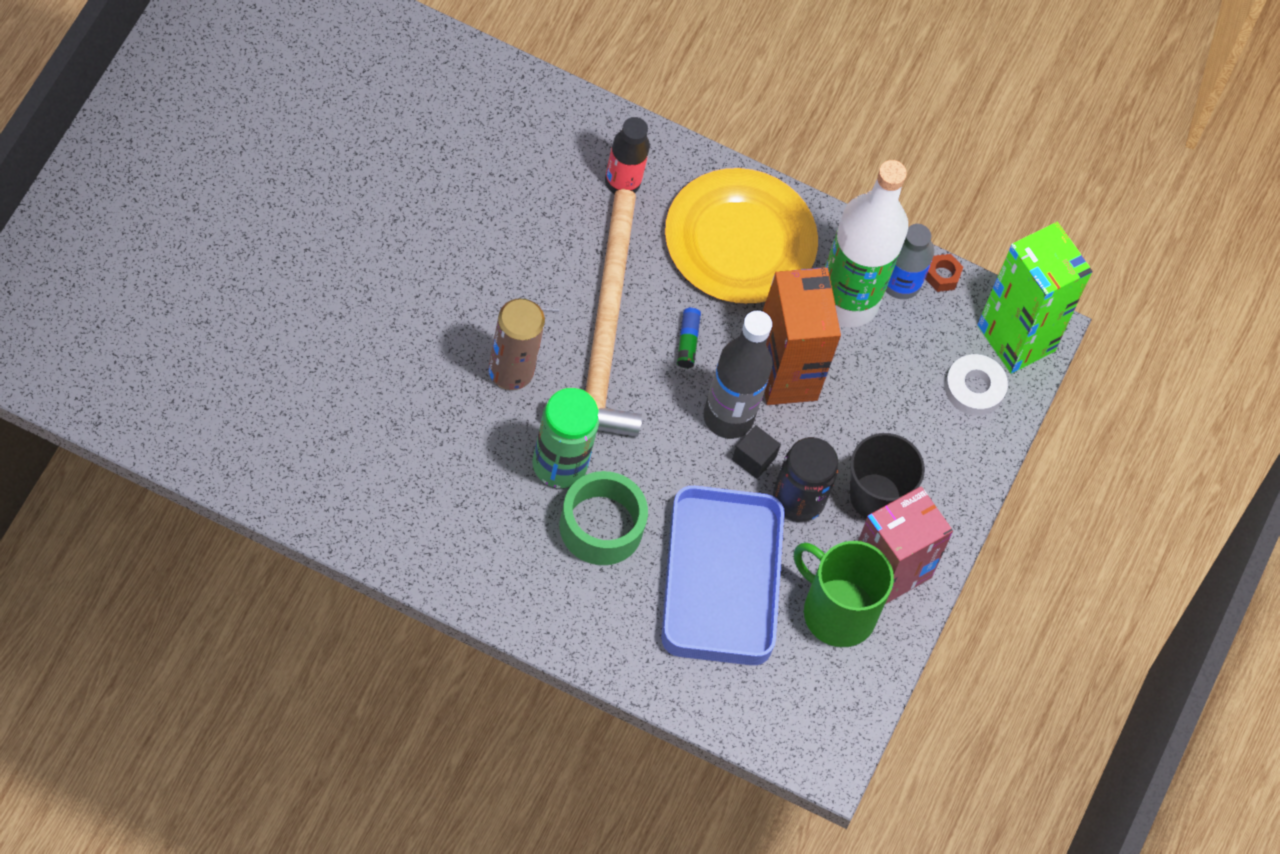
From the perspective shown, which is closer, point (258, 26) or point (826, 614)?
point (826, 614)

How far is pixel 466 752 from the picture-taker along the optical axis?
5283 millimetres

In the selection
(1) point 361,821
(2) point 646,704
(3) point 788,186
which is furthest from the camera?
(1) point 361,821

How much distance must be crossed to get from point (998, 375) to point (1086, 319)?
147 millimetres

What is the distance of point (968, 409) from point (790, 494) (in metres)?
0.268

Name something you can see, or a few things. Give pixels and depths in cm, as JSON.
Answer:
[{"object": "cup", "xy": [883, 471], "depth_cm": 463.4}, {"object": "bottle", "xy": [867, 247], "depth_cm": 455.9}]

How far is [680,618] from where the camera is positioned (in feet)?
14.869

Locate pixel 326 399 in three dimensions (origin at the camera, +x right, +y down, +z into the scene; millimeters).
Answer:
(-359, -31, 4603)

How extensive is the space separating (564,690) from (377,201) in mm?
642

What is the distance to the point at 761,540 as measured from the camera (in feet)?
15.050

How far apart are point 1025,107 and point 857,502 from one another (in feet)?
4.553

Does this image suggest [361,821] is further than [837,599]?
Yes

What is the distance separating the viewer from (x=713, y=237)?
475.4 cm

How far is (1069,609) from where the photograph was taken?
17.984ft

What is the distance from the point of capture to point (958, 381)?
4.691 meters

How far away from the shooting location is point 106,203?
15.357 ft

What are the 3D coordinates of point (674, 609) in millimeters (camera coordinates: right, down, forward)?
(39, 206, 4536)

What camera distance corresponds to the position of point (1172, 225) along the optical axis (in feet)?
18.938
